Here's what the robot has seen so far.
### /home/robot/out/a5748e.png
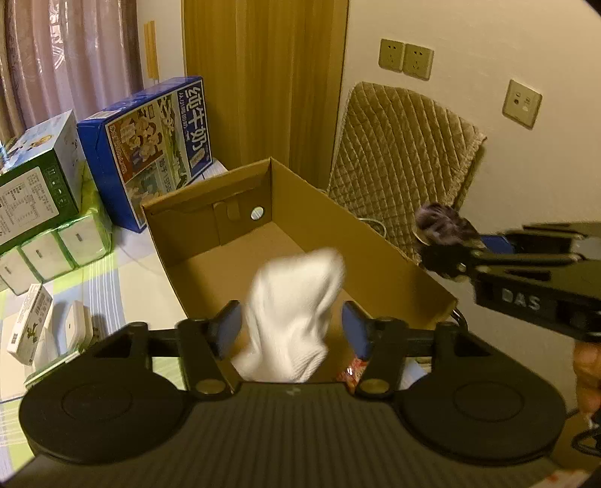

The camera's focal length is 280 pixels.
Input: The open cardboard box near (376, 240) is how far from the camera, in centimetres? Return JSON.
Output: {"result_cm": 30.8}
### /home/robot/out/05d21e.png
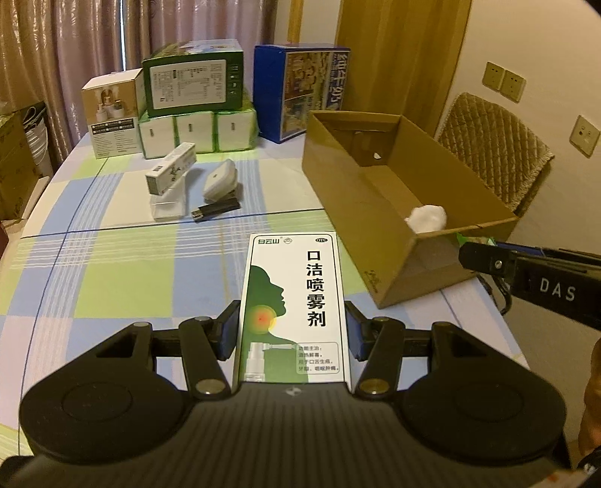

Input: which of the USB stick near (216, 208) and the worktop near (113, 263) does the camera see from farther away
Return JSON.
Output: {"result": "USB stick"}
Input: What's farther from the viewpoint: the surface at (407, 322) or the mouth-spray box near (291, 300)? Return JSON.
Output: {"result": "surface at (407, 322)"}
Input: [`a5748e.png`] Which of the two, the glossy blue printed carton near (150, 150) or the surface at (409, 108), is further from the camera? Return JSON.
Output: {"result": "surface at (409, 108)"}
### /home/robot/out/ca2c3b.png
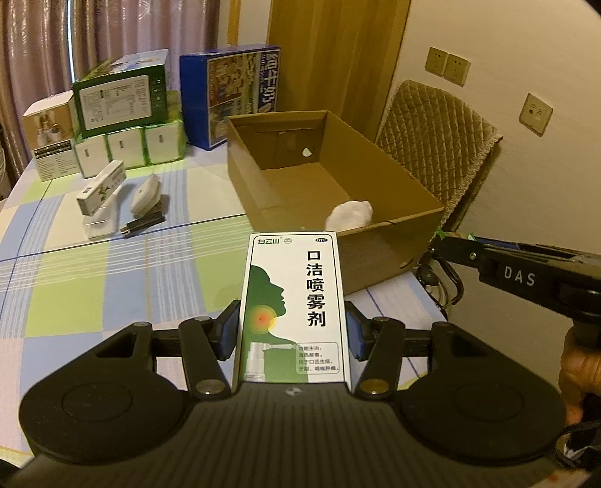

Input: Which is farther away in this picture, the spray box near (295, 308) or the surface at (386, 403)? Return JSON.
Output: {"result": "spray box near (295, 308)"}
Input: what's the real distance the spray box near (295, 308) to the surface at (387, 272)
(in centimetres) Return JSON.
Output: {"result_cm": 28.3}
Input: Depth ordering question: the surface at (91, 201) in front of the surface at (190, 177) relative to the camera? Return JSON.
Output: {"result": true}
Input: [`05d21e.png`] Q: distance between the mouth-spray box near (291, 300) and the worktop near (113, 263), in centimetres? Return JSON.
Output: {"result_cm": 33.6}
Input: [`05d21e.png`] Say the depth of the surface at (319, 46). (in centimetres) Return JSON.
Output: {"result_cm": 55.9}
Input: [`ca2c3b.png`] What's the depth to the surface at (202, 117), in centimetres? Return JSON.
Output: {"result_cm": 56.3}
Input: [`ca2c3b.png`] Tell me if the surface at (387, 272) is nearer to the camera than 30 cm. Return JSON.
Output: {"result": false}
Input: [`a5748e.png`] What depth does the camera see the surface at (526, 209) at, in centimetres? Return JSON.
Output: {"result_cm": 49.9}
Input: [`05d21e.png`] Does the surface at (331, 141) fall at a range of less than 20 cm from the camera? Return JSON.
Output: {"result": false}
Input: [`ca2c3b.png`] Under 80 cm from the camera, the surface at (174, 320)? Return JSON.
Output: {"result": true}
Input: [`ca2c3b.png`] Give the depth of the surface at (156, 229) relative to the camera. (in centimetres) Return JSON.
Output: {"result_cm": 42.8}
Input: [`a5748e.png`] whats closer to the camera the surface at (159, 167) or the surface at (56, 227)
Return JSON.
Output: {"result": "surface at (56, 227)"}
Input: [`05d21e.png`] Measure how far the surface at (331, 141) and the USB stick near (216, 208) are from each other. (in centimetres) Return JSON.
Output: {"result_cm": 20.9}
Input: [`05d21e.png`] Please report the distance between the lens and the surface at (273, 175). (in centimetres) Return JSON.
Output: {"result_cm": 53.7}
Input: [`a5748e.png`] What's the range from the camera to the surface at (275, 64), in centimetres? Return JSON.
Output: {"result_cm": 64.7}
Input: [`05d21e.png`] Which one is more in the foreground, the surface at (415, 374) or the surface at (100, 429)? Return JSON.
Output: {"result": "surface at (100, 429)"}
